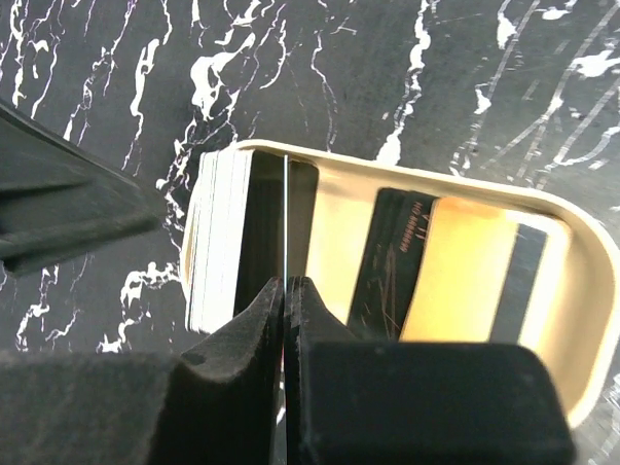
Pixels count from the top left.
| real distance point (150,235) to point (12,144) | 11.3 centimeters. |
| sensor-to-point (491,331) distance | 18.1 centimeters. |
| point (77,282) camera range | 30.4 centimeters. |
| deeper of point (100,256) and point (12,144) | Point (100,256). |
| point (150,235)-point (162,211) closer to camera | Point (162,211). |
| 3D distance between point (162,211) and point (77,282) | 15.2 centimeters. |
